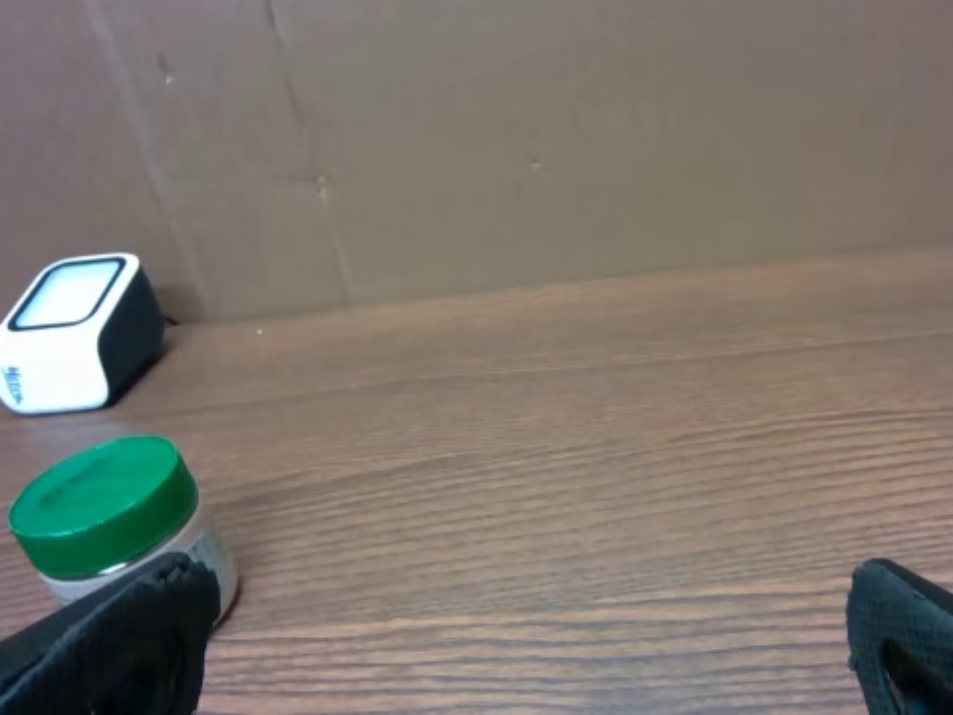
Input: Is the green-lidded jar further left than the gripper is?
Output: Yes.
Input: In the approach direction, what's the distance between the fingertips and the green-lidded jar? [m] Just the number.
Output: 0.135
